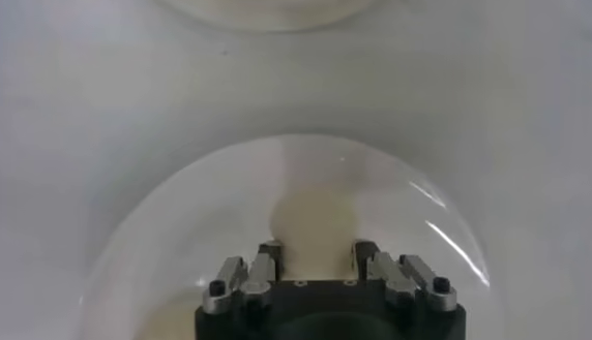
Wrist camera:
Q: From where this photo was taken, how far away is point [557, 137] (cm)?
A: approximately 29.8 cm
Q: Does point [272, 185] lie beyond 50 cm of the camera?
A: no
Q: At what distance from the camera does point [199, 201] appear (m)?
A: approximately 0.247 m
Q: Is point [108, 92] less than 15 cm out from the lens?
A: no
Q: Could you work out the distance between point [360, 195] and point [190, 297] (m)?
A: approximately 0.147 m
